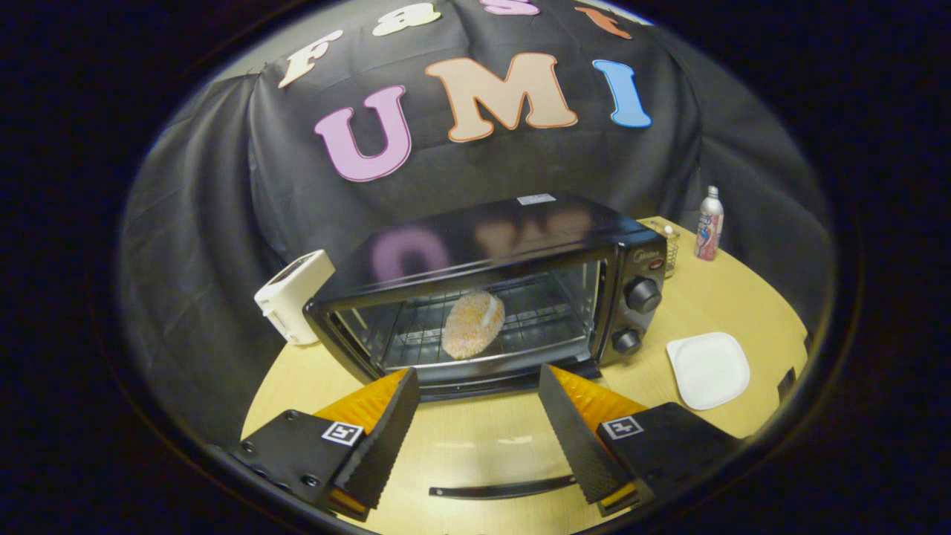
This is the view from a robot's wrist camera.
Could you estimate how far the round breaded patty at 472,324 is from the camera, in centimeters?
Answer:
23.8
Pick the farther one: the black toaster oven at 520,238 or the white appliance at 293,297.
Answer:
white appliance
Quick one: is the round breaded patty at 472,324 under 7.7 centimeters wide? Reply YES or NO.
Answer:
YES.
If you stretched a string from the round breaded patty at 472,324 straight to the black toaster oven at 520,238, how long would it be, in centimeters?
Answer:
10.6
